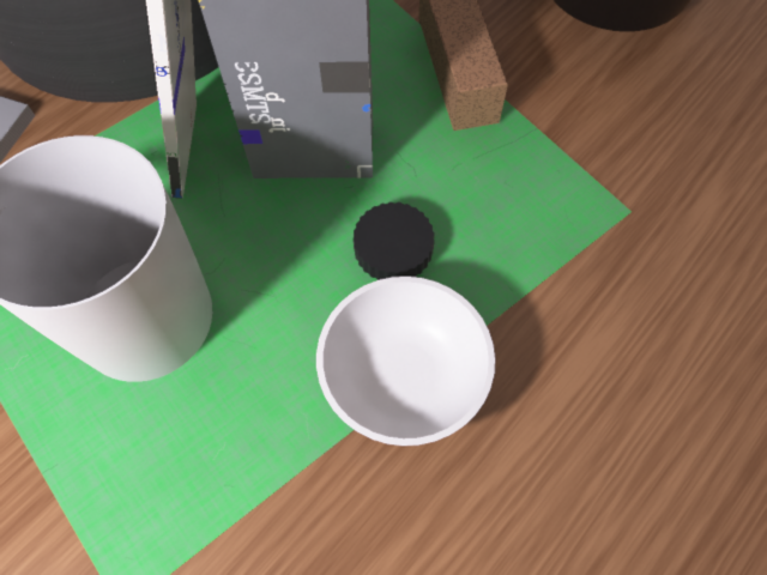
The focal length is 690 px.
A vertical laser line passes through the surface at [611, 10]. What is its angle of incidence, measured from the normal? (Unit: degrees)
76

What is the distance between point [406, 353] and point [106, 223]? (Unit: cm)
16.6

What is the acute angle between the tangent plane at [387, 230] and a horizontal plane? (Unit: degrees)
0

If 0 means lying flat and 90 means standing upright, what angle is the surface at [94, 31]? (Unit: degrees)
85

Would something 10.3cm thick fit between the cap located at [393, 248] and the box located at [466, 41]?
No

